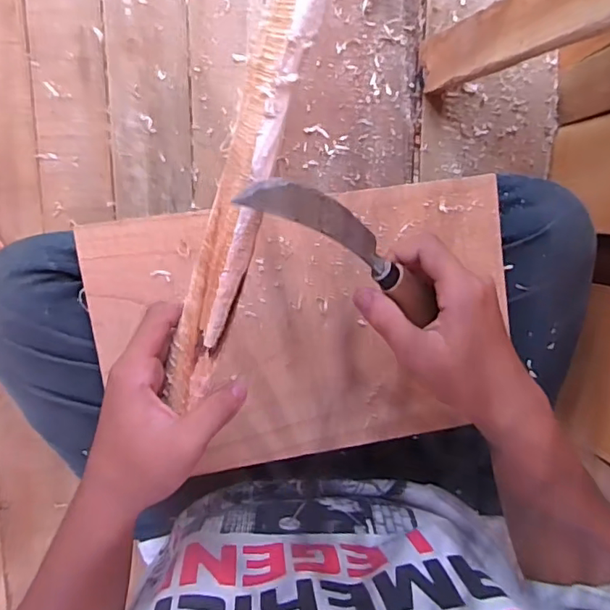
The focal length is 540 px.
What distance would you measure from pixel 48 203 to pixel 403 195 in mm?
430

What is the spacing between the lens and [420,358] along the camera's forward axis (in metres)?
0.333

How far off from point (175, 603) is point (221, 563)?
0.048m

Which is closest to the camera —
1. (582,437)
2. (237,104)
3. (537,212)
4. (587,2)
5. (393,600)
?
(393,600)

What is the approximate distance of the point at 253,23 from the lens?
2.025 feet

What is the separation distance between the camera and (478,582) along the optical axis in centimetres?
33.9

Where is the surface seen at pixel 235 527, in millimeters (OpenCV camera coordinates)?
(-55, 177, 430)

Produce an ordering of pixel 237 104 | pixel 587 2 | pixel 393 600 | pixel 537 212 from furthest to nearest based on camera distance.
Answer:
pixel 237 104 → pixel 537 212 → pixel 587 2 → pixel 393 600

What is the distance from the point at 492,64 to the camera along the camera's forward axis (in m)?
0.499

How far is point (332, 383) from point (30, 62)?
1.639 feet

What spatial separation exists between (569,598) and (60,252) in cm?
45.6

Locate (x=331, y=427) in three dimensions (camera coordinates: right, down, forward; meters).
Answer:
(0.021, 0.100, 0.440)

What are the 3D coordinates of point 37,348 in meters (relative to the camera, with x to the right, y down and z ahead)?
(-0.209, 0.034, 0.423)

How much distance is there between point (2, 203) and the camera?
63.0 cm

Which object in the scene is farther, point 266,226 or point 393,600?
point 266,226

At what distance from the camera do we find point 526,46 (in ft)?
1.479

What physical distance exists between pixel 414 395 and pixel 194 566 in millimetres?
211

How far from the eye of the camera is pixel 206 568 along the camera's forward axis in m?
0.378

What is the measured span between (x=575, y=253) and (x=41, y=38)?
60.0 centimetres

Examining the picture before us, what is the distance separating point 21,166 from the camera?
62.5 centimetres

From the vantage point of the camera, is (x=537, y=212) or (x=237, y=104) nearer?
(x=537, y=212)

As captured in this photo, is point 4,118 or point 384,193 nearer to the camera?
point 384,193

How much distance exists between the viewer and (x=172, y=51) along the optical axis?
616 mm
